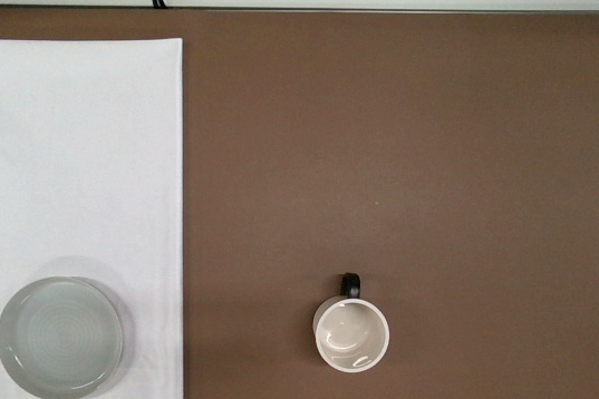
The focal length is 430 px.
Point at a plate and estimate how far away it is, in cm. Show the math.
Position in the image: (60, 340)
Edge pixels: (15, 294), (103, 382)
Size in pixels = √((103 - 15)² + (382 - 294)²) = 124 px
Physical size ≈ 18.4 cm
Depth = focal length · physical size / size in pixels = 430 · 18.4 / 124 = 63.8 cm
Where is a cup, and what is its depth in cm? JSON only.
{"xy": [350, 327], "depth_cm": 63.2}
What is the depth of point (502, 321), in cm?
63.6
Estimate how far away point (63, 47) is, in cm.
62.6
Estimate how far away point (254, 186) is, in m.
0.632
